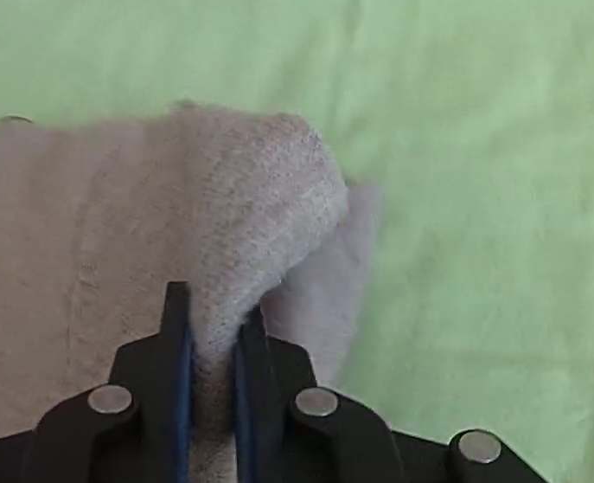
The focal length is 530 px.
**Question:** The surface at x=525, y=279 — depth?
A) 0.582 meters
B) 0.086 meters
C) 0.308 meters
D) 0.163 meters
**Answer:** D)

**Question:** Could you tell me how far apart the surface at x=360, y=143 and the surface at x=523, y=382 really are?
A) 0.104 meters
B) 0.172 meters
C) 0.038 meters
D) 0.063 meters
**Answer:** A)

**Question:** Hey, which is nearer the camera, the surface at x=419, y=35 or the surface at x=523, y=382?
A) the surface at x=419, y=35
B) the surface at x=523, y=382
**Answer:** B)

